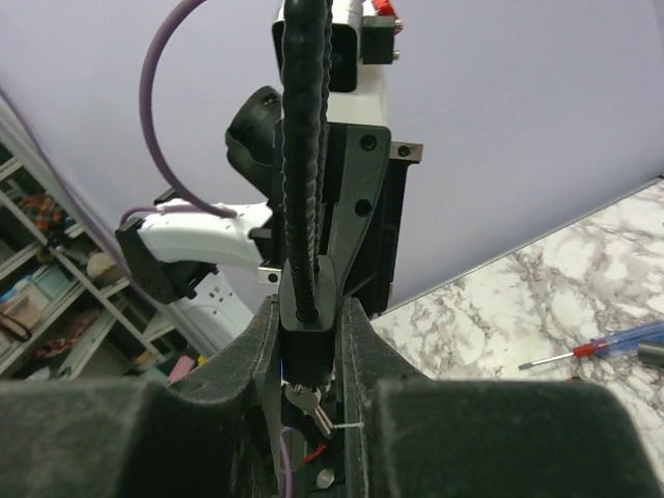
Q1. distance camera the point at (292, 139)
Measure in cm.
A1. Maybe 7.1 centimetres.

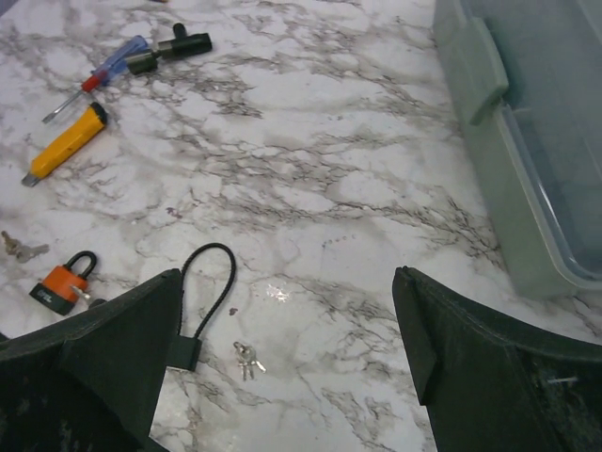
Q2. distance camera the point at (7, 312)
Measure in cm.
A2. Maybe 41.7 centimetres.

